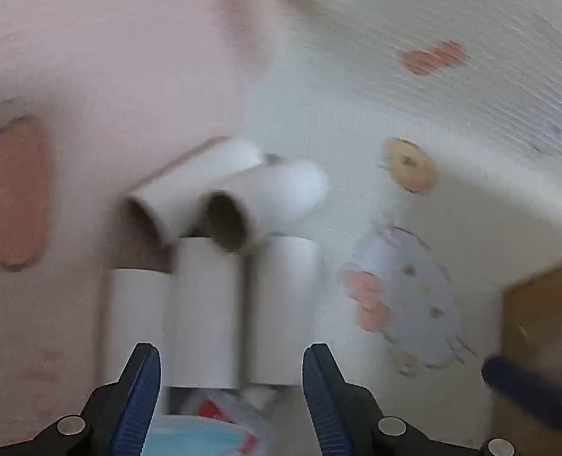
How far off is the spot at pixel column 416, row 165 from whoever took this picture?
15.0 inches

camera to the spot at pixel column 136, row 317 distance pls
9.0 inches

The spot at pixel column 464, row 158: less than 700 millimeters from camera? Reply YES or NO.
YES

